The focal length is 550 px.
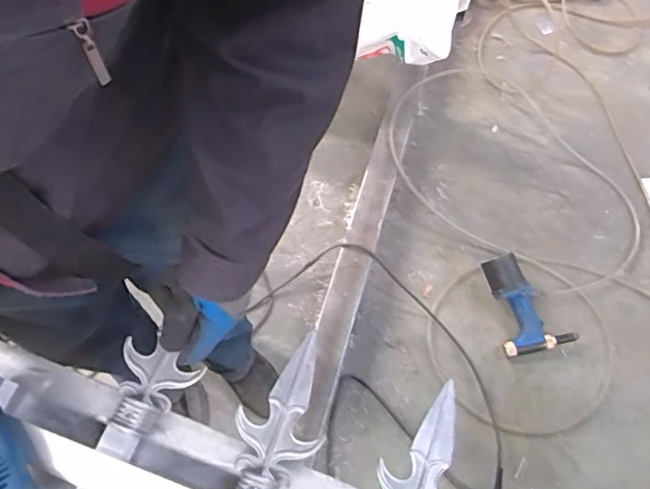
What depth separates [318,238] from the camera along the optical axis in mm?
1365

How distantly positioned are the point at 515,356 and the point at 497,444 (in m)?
0.206

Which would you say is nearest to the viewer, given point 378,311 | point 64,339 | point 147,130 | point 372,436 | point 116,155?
point 116,155

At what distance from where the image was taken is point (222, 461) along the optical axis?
510 millimetres

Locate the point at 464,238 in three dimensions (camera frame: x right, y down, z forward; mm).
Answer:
(346, -15, 1349)

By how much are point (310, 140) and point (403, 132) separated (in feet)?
3.321

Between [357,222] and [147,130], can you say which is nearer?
[147,130]

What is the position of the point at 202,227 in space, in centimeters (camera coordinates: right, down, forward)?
(-10.4, -1.4, 46.3)

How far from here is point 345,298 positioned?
48.01 inches

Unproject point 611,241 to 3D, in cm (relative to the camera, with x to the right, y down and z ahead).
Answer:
(70.3, -0.7, 133.9)

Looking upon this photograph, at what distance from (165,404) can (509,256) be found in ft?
3.071

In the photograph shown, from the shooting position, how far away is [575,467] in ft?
3.800

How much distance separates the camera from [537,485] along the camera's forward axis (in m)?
1.136

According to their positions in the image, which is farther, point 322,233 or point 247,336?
point 322,233

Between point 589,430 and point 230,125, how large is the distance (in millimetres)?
1147

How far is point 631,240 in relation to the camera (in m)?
1.344

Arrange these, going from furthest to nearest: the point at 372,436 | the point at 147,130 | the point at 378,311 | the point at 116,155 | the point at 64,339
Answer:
the point at 378,311 > the point at 372,436 > the point at 64,339 > the point at 147,130 > the point at 116,155

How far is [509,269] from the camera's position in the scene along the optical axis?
1.231 metres

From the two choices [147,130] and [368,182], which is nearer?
[147,130]

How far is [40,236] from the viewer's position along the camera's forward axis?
390 mm

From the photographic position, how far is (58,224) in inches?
15.49

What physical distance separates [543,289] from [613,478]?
17.00 inches

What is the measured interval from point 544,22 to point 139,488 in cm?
159.7
